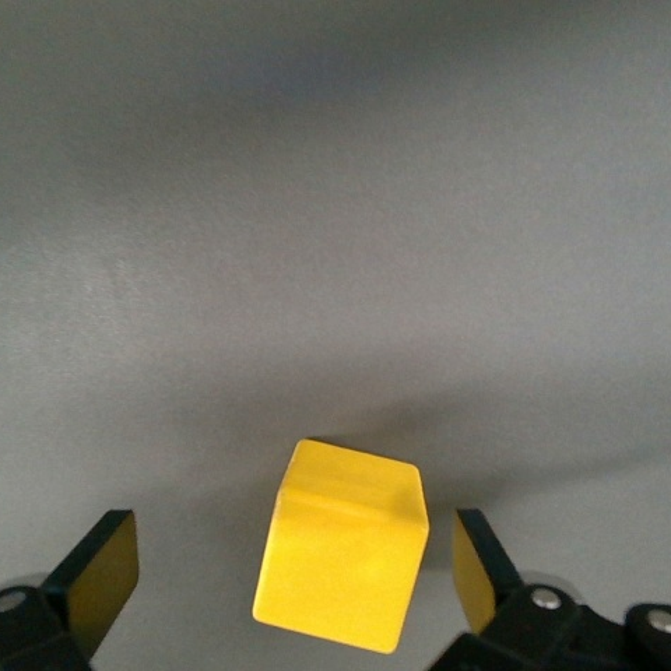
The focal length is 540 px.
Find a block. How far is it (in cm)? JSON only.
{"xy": [344, 566], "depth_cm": 16.7}
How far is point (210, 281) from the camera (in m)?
0.213
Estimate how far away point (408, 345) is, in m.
0.211
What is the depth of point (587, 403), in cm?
20.8
